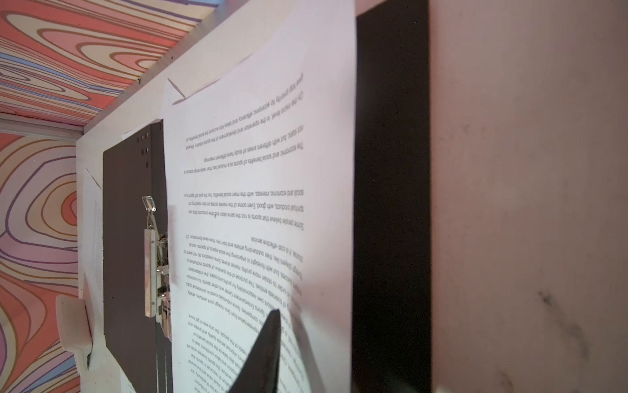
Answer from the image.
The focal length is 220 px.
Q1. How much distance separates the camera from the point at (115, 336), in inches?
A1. Approximately 13.2 in.

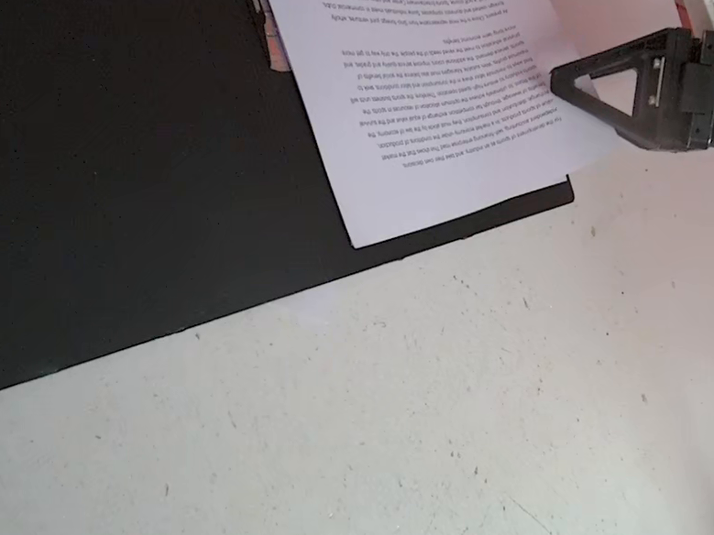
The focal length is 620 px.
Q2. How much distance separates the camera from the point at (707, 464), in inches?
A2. Approximately 19.4 in.

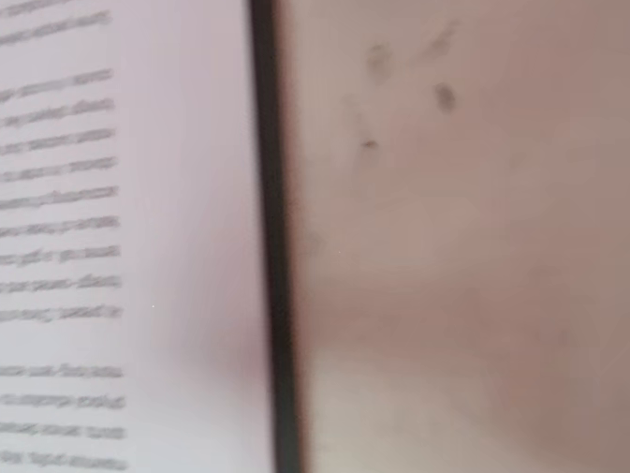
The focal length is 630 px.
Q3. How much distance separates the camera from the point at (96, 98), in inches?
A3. Approximately 5.6 in.

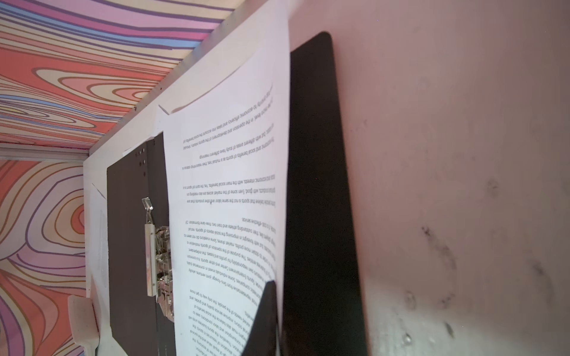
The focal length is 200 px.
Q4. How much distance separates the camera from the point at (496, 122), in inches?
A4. Approximately 2.8 in.

